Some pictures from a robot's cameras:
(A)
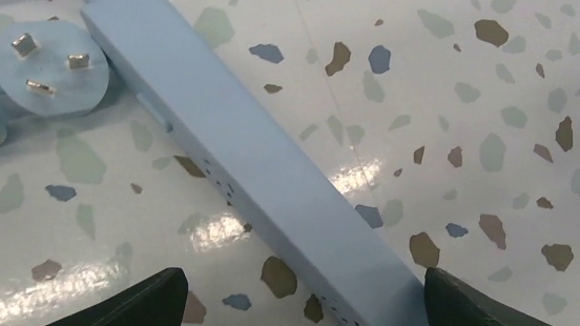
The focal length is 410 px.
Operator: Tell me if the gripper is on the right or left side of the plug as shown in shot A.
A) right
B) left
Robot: A)
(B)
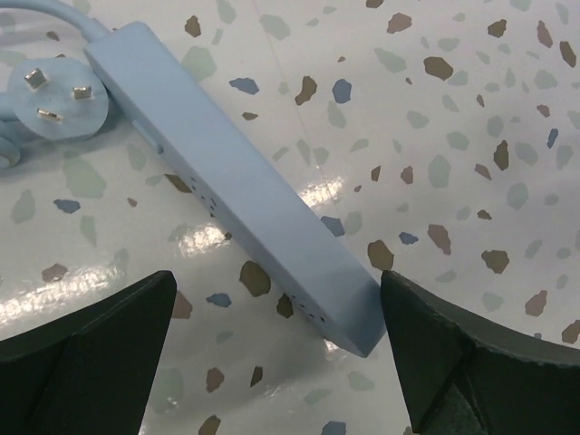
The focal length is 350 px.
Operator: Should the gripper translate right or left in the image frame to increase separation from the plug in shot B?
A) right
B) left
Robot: A)
